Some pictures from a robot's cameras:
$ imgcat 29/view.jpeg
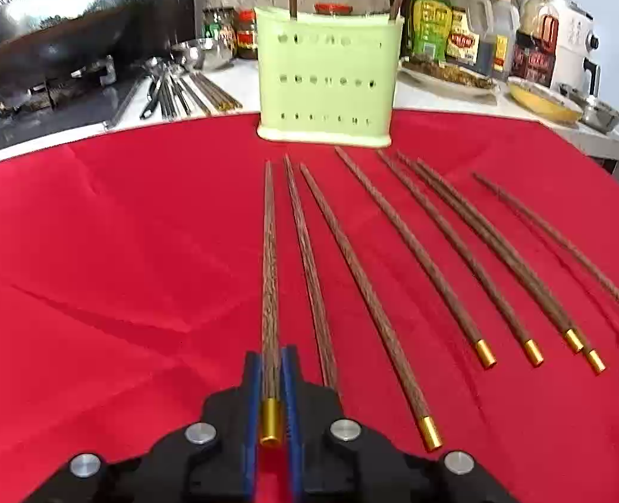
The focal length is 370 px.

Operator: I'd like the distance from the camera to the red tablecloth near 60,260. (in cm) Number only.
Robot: 21.4
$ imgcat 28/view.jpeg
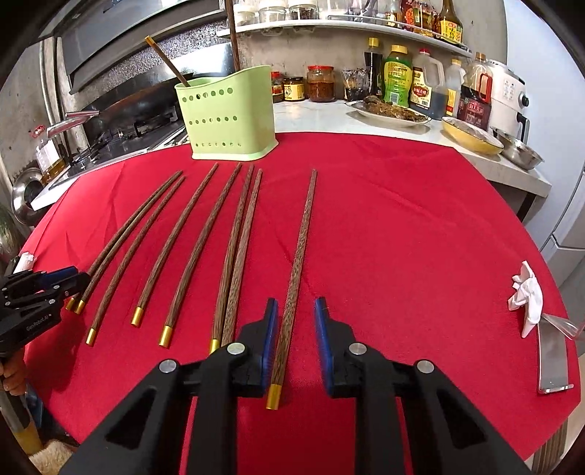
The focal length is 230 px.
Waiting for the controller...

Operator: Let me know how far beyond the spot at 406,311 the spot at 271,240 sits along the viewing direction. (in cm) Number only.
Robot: 5.2
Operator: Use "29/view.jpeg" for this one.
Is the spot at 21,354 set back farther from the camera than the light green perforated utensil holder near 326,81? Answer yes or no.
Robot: No.
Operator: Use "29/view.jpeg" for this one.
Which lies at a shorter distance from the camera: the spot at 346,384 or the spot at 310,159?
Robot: spot at 346,384
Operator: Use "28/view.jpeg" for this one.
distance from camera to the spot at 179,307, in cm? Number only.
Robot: 14.8
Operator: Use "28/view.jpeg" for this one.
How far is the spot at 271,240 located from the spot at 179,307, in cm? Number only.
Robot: 9.4
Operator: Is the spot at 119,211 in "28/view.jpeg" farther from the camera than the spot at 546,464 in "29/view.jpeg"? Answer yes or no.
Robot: Yes.
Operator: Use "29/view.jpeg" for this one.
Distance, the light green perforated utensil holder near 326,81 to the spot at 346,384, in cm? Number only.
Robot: 28.0
